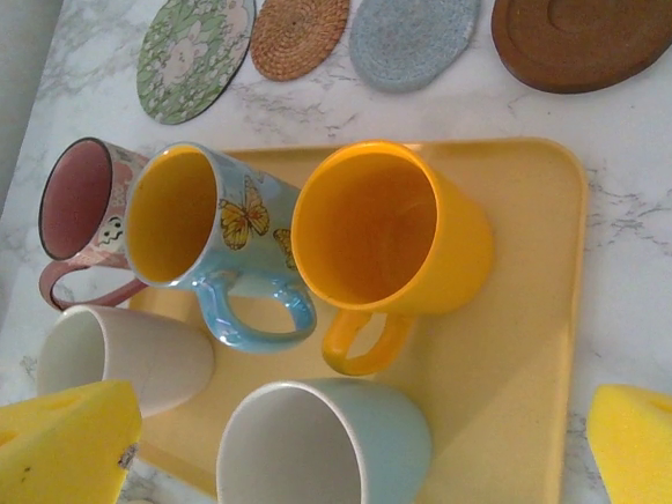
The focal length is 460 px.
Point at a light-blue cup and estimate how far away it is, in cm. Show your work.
Location: (320, 446)
Endpoints: (221, 440), (430, 440)
Size in the image = 430 − 221 = 209 px
Actual size ≈ 11.4 cm
Distance from the camera = focal length × actual size / size in the image = 460 × 11.4 / 209 = 25.1 cm
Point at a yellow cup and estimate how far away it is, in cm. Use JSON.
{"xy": [384, 227], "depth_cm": 30.0}
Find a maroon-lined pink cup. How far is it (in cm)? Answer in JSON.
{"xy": [78, 204], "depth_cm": 34.0}
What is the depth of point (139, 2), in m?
0.561
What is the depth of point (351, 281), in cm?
25.4
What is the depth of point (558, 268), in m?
0.254
